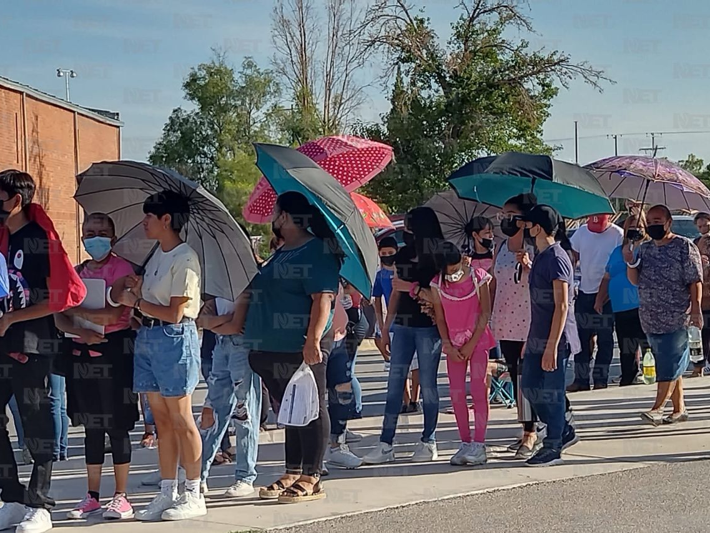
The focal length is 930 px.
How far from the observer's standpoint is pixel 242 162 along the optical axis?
3703 centimetres

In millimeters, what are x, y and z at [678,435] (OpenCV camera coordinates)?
(2803, 1461, 7973)

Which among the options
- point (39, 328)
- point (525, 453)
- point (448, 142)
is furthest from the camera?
point (448, 142)

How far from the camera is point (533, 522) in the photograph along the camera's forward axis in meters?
5.58

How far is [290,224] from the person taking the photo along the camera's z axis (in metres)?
5.88

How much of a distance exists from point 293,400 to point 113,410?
111 centimetres

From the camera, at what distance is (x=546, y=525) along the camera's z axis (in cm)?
551

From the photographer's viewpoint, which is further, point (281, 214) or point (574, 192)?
point (574, 192)

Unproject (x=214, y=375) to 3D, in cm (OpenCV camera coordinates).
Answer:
(-99, 77, 652)

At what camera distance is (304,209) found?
5894 mm

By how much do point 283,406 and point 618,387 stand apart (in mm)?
6019

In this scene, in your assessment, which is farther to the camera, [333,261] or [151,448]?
[151,448]

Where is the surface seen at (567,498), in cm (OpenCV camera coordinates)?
(140, 153, 608)

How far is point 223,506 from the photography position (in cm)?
602

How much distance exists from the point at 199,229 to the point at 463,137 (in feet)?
46.5

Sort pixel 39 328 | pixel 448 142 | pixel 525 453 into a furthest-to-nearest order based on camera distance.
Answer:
pixel 448 142 > pixel 525 453 > pixel 39 328

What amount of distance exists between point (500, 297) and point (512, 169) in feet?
3.55

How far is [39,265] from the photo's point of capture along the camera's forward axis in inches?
209

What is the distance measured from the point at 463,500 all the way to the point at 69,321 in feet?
9.04

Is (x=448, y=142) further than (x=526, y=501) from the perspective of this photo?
Yes

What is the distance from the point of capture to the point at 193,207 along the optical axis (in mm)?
5762

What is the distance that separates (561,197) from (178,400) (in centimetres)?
381

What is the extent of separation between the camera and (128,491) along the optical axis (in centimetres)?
654
